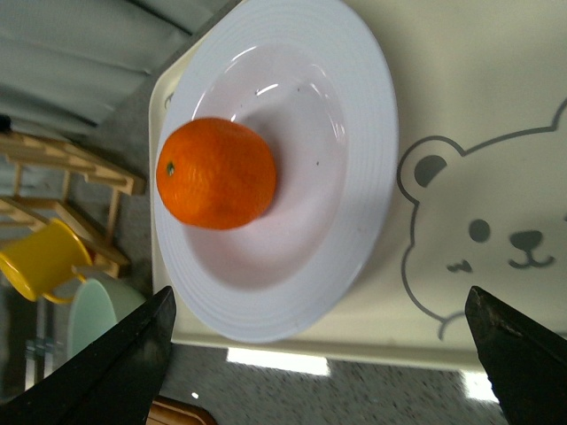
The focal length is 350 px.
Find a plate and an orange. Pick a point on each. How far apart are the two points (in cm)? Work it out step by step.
Plate: pixel (354, 133), depth ~ 17.7 cm
Orange: pixel (217, 173), depth ~ 19.3 cm
Offset in the image plane ~ 7.4 cm
Depth offset = 19.3 - 17.7 = 1.6 cm
Straight-line distance = sqrt(offset in the image plane**2 + depth offset**2) = sqrt(7.4**2 + 1.6**2) = 7.6 cm
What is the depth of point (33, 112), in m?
0.508
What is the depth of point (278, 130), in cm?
24.9
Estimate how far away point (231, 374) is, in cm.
28.6
